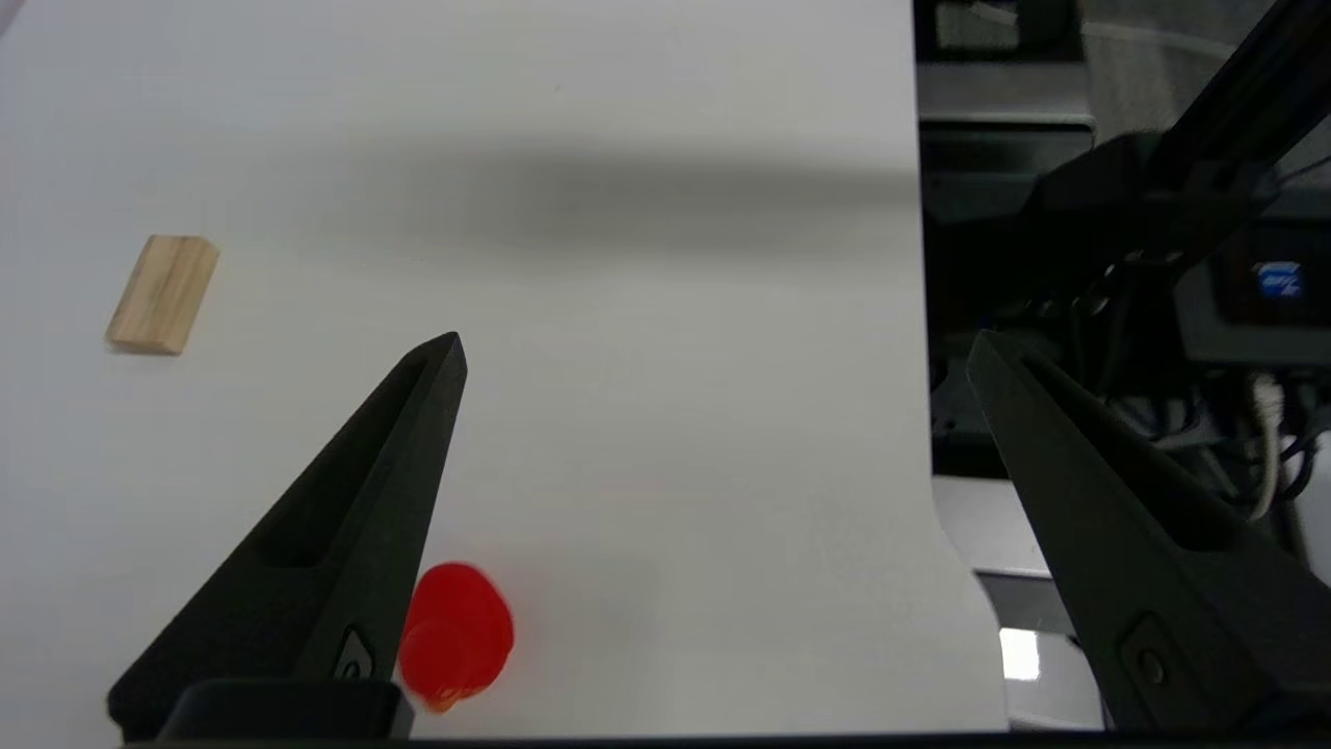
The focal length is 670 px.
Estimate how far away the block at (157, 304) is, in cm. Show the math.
Actual size ≈ 6.2 cm
Edges: (140, 352), (184, 236)
Size in pixels = √((184 - 140)² + (352 - 236)²) = 124 px
Distance from the camera = focal length × actual size / size in pixels = 670 × 6.2 / 124 = 33.5 cm
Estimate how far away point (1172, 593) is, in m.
0.072
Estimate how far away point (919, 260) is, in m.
0.313
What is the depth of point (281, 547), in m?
0.077
